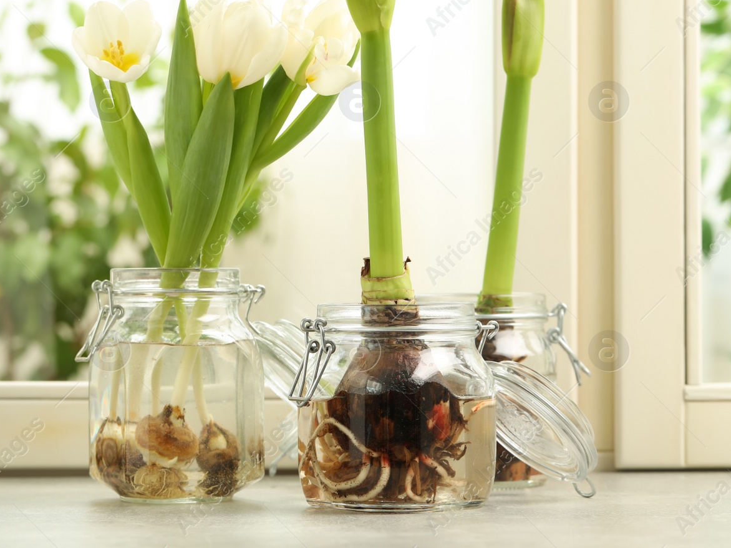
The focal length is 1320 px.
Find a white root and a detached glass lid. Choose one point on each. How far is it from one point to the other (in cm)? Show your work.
White root: pixel (365, 494), depth ≈ 71.0 cm
Detached glass lid: pixel (542, 425), depth ≈ 76.1 cm
Offset in the image plane ≈ 10.2 cm
Depth offset = 76.1 - 71.0 = 5.1 cm
Distance = sqrt(offset in the image plane^2 + depth offset^2) = sqrt(10.2^2 + 5.1^2) = 11.4 cm
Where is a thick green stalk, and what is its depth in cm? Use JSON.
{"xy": [514, 115], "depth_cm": 81.1}
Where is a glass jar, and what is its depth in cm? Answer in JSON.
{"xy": [174, 386], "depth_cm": 74.6}
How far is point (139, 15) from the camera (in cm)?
75.6
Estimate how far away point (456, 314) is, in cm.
72.9
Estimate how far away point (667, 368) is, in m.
0.908
